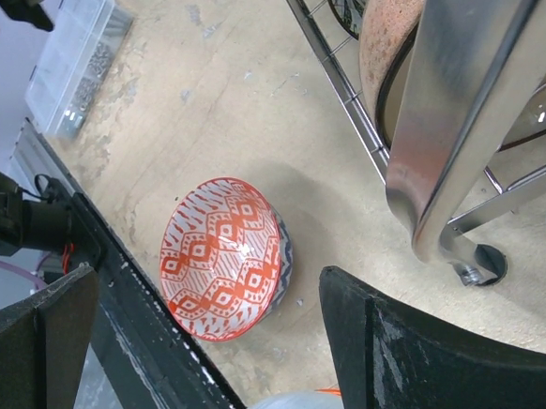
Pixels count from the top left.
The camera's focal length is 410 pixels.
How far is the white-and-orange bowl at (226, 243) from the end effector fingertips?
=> The gap between the jaw tips and the white-and-orange bowl at (226, 243) is about 19.5 cm.
